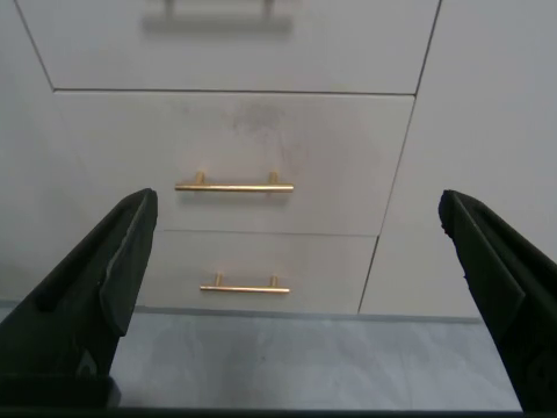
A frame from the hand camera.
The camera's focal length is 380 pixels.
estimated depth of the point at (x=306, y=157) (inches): 18.5
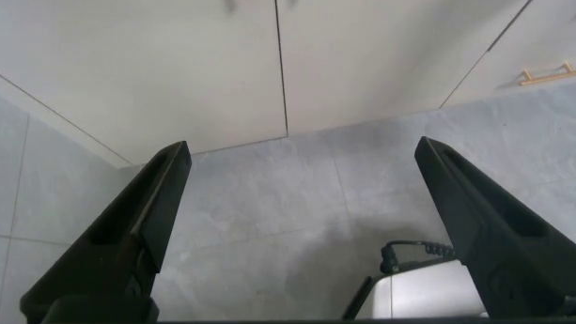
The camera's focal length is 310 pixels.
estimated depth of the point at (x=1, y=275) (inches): 15.9
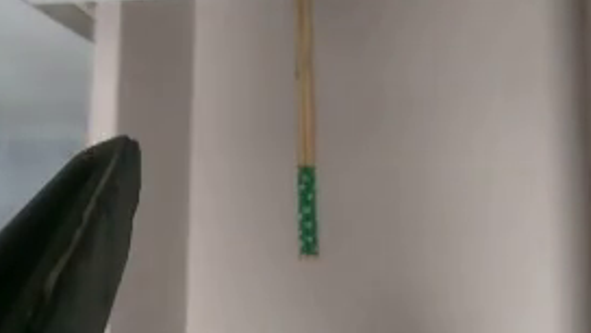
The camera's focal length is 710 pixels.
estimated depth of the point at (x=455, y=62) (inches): 21.1
